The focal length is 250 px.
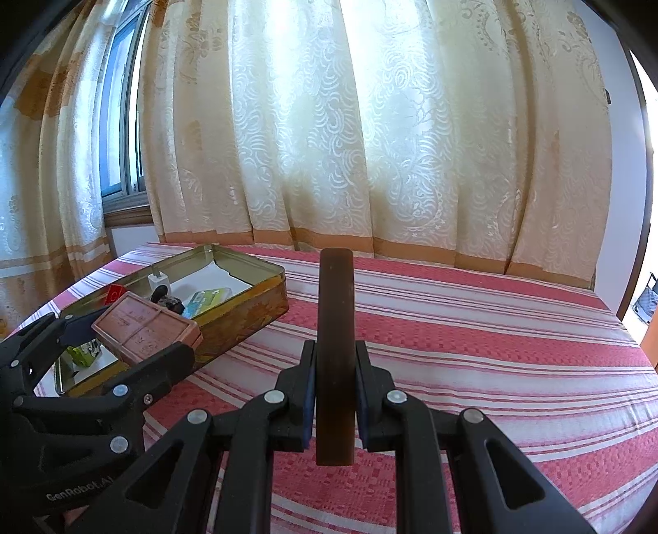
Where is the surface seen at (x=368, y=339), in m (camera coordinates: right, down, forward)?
(0.038, 0.059, 0.257)

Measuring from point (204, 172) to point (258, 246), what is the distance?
20.4cm

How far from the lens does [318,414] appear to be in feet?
0.306

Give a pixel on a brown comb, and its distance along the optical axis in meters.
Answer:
(335, 349), 0.101 meters

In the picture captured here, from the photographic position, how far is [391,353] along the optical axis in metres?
0.237

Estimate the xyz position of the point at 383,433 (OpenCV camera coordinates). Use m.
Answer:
(0.016, 0.045, 0.065)

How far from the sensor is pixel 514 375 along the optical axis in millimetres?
191

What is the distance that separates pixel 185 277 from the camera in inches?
14.22

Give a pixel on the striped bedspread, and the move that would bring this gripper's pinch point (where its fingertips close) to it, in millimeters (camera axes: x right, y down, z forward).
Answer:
(494, 370), offset (159, 50, 73)

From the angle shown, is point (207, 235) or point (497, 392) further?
point (207, 235)

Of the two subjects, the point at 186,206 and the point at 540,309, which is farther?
the point at 186,206

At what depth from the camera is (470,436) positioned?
55 mm

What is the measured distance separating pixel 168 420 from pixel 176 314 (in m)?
0.106

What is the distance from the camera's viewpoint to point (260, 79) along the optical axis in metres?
0.337

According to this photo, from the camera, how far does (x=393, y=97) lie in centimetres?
31.4

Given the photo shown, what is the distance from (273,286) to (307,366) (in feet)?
0.611

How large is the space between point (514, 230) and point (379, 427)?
0.445m

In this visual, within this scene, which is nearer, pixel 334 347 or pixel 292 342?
pixel 334 347

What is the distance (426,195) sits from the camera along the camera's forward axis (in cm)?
37.3
